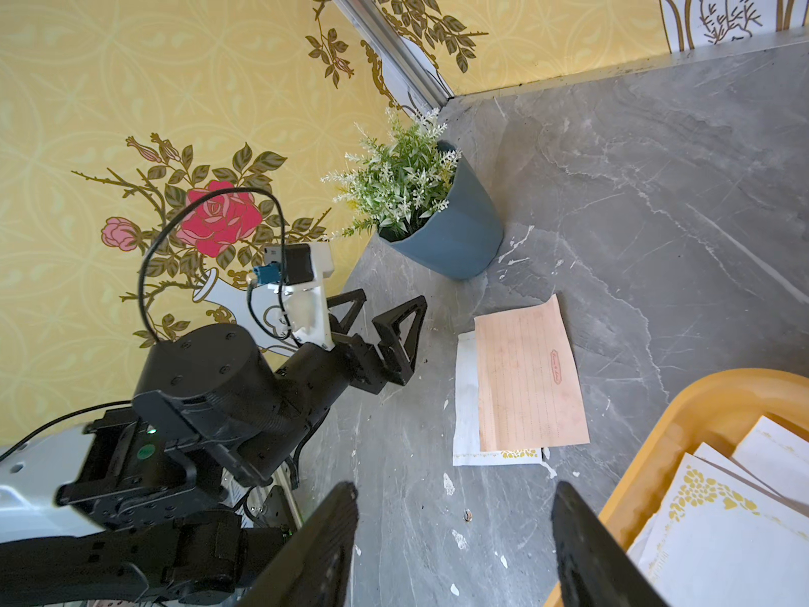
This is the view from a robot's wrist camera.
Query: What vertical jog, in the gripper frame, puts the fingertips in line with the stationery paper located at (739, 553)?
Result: down: 12 centimeters
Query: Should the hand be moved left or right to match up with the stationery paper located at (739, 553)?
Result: right
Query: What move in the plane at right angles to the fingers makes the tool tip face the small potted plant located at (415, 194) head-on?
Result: left: 3 centimeters, up: 3 centimeters
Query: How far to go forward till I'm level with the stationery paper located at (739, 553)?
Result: 6 centimeters
